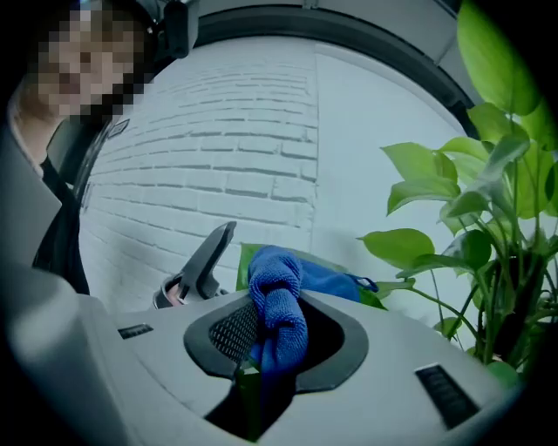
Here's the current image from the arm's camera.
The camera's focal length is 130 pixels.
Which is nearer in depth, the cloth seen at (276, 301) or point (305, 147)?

The cloth seen at (276, 301)

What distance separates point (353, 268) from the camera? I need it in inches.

About 12.3in

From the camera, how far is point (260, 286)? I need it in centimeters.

About 8.4cm

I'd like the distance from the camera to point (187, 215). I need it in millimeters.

About 330mm

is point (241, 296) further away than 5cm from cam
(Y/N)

Y

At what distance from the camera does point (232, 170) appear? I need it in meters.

About 0.348m

